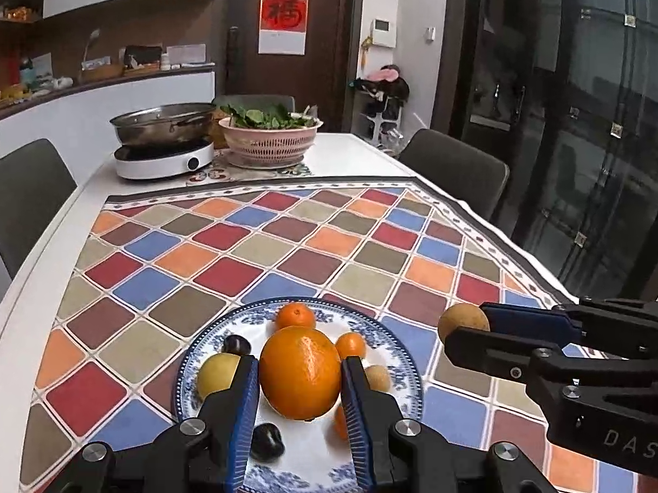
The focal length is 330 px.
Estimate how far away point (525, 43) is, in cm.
101.3
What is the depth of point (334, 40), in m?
1.92
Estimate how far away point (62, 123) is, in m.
1.34
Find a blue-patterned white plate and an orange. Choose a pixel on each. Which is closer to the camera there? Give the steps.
Blue-patterned white plate: at (313, 468), depth ≈ 21.9 cm
Orange: at (298, 363), depth ≈ 10.9 cm
Depths: 10.9 < 21.9
Answer: orange
